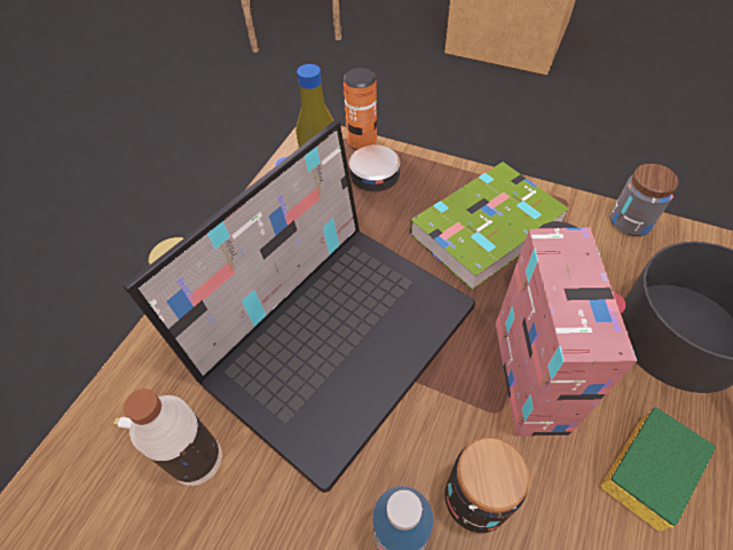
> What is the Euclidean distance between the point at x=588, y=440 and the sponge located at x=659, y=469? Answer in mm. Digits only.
78
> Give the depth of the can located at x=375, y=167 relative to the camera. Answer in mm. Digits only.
840
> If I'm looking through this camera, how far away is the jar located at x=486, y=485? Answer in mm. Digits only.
476
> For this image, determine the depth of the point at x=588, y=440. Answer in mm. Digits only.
607
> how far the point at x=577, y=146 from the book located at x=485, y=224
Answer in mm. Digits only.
1312
